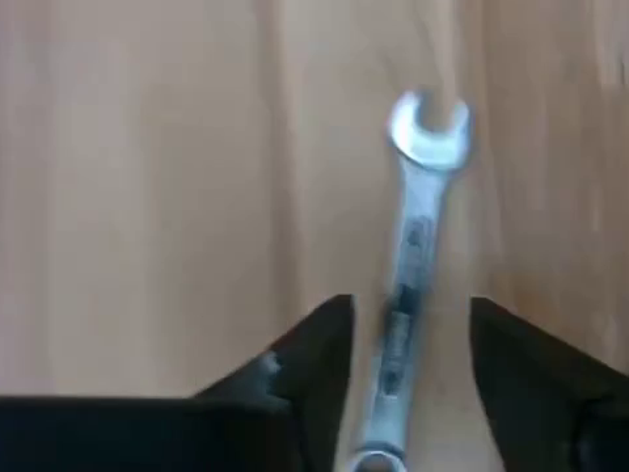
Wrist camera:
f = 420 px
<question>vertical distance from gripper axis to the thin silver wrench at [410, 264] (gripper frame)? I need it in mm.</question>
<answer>Up: 6 millimetres.</answer>
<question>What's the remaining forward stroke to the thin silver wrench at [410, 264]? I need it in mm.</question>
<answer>14 millimetres.</answer>
